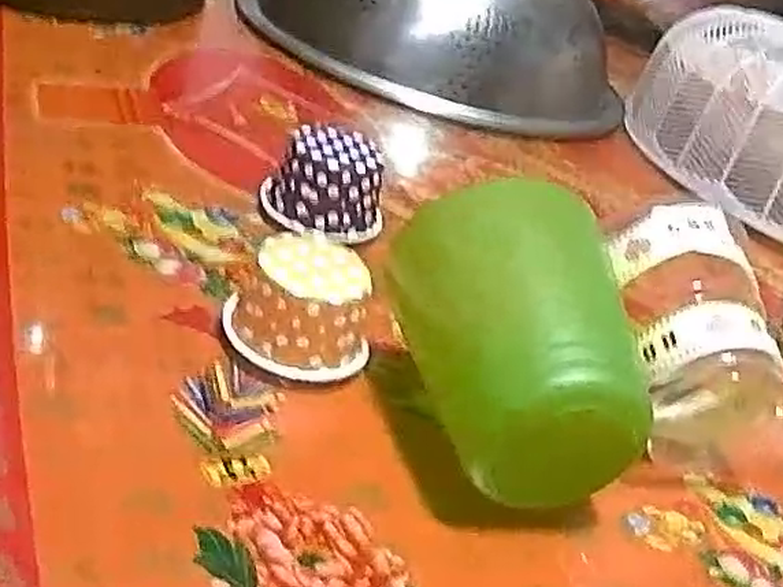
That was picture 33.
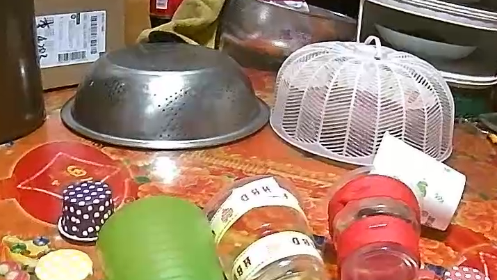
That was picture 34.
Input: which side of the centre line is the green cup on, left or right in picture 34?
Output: Left.
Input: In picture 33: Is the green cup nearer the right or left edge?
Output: Right.
